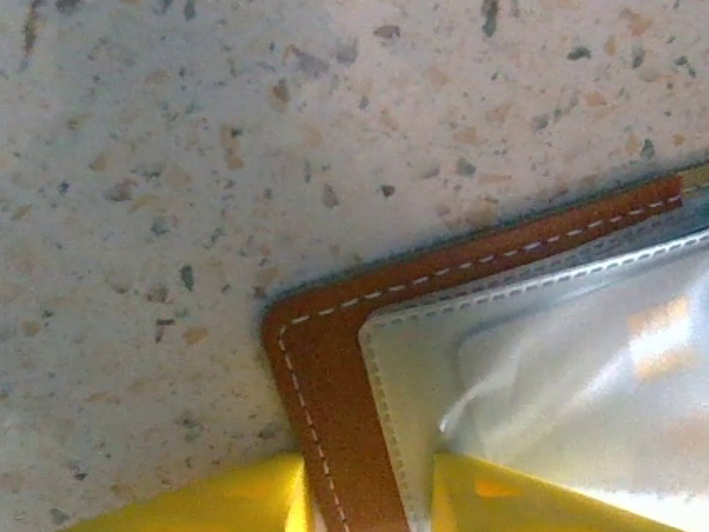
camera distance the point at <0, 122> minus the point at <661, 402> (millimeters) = -29
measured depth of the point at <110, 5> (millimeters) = 63
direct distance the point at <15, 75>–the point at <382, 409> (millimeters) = 58
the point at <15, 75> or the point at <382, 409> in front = point at <15, 75>
